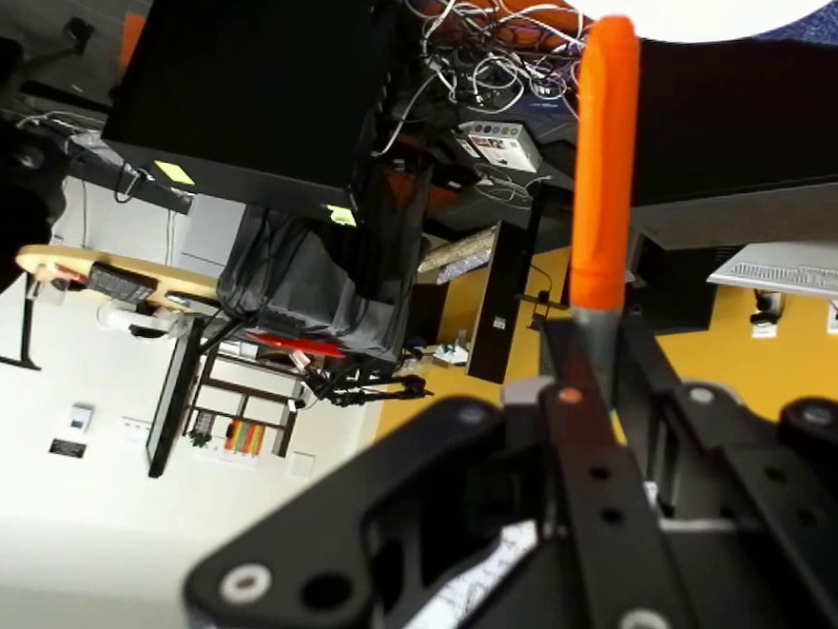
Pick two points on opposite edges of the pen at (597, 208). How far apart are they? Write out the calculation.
Actual span ≈ 1.2 cm
Edge pixels: (573, 207), (628, 210)
Span in pixels = √((628 − 573)² + (210 − 207)²) = 55 px
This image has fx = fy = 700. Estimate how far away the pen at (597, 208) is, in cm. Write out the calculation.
Depth = focal length × actual span / span in pixels = 700 × 1.2 / 55 = 15.3 cm
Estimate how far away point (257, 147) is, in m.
1.450
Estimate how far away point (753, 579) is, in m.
0.086
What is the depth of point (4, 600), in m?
3.086
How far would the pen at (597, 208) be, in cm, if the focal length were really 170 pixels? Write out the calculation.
Depth = focal length × actual span / span in pixels = 170 × 1.2 / 55 = 3.7 cm
